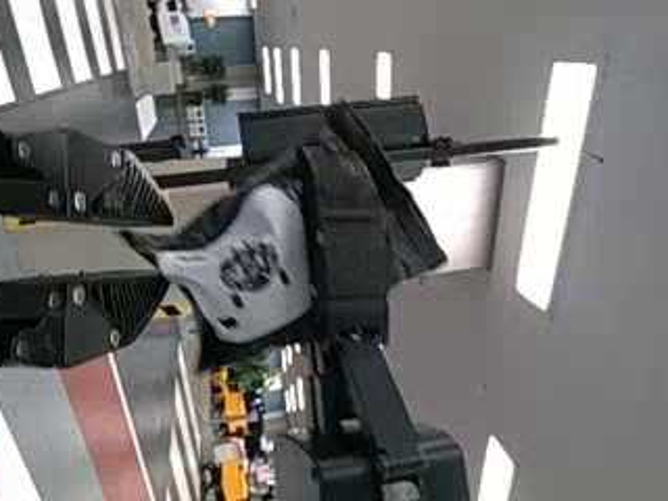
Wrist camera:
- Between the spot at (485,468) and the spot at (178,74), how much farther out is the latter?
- Close to 3.62 m.
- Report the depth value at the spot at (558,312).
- Roughly 2.39 m from the viewpoint.
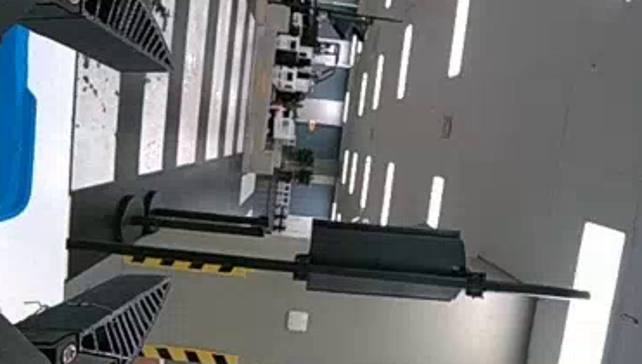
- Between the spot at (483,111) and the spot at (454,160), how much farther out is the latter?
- Close to 0.55 m.
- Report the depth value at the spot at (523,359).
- Roughly 2.52 m from the viewpoint.
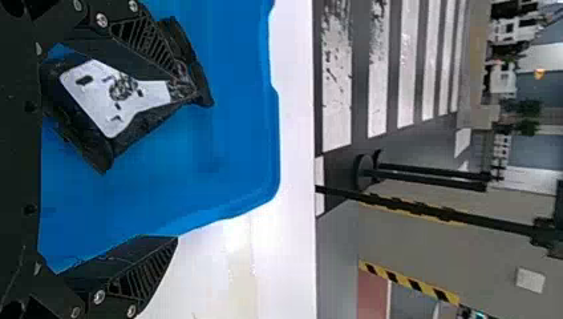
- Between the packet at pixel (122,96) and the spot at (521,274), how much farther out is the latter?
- Close to 1.57 m.
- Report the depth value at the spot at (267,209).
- Roughly 0.43 m from the viewpoint.
